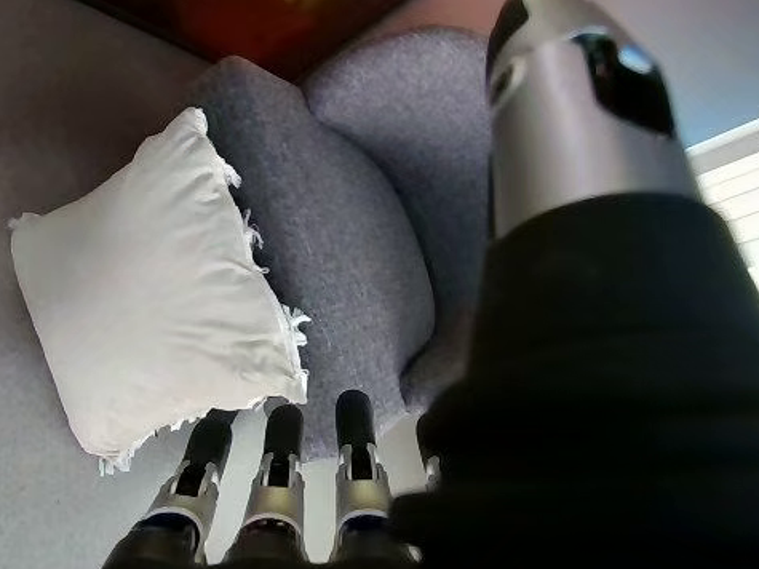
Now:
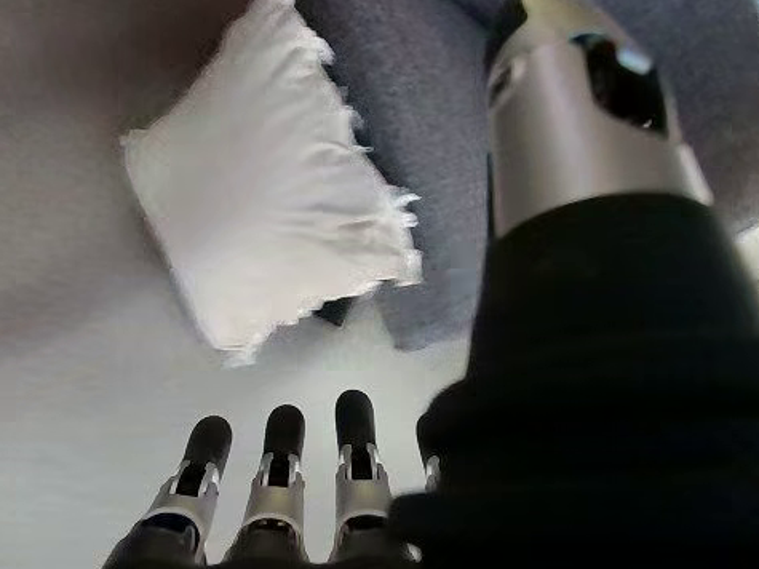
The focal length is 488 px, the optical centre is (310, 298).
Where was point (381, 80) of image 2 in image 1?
[283, 210]
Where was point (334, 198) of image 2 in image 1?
[229, 316]
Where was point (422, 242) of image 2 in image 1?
[310, 362]
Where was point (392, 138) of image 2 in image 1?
[289, 262]
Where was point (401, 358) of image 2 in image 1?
hidden
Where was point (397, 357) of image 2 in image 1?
hidden
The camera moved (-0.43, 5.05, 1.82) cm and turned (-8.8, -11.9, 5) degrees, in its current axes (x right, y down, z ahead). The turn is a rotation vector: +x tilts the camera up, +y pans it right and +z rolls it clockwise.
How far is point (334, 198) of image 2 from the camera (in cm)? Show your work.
Same point in image 1: (229, 316)
Lens distortion: small
With the camera's turn undone = (229, 316) rotated by (8.8, 11.9, -5) degrees = (330, 243)
Parallax in y = 243 - 198 = 45 px
Pixels from centre = 243 - 298 = -55 px
Depth = (focal length * move down - pixels from centre * move ahead) / parallax = (488 * 5.05 - (-55) * 1.82) / 45 = (2464.4 - (-100.1)) / 45 = 2564.5 / 45 = 57.0 cm
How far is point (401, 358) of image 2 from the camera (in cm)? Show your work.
Same point in image 1: hidden, so can't triangulate
Depth ≈ 106.9 cm
